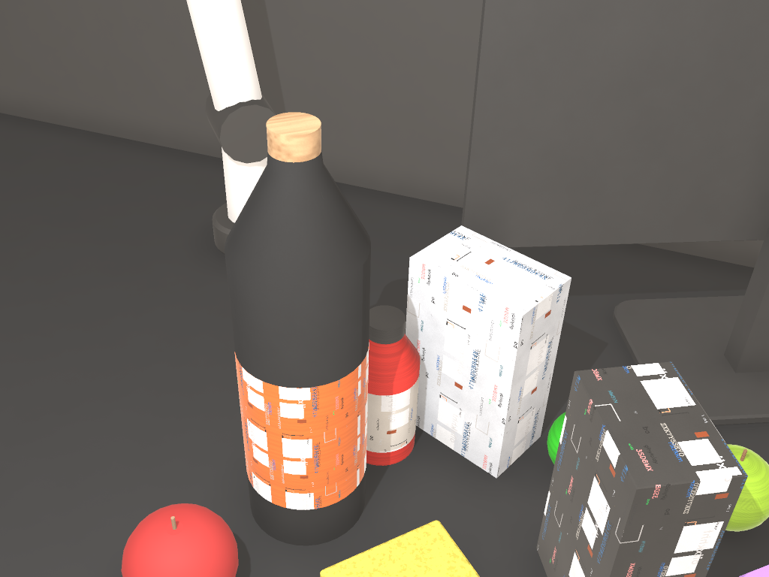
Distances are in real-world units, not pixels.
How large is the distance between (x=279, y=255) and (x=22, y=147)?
30.15 inches

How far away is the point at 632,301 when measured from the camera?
2.770ft

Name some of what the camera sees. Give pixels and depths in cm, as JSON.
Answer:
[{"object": "bottle", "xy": [301, 340], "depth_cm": 49.6}]

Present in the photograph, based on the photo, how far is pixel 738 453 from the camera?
2.022ft

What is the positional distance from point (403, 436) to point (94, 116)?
2.299ft

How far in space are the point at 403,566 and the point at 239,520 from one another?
0.454ft

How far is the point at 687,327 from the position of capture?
812 millimetres

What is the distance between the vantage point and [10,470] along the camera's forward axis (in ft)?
2.161

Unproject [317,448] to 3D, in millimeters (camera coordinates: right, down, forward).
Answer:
(-44, 105, 552)

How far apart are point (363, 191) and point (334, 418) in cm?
52.6

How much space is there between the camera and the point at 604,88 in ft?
2.008

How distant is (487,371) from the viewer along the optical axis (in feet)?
2.028

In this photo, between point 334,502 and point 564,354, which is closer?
point 334,502

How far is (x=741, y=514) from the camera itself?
0.599 meters

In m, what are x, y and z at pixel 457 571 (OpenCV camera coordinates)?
(0.049, 0.188, 0.558)

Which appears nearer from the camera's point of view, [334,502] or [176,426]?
[334,502]

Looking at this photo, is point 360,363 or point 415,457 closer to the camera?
point 360,363

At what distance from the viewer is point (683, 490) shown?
0.446 m
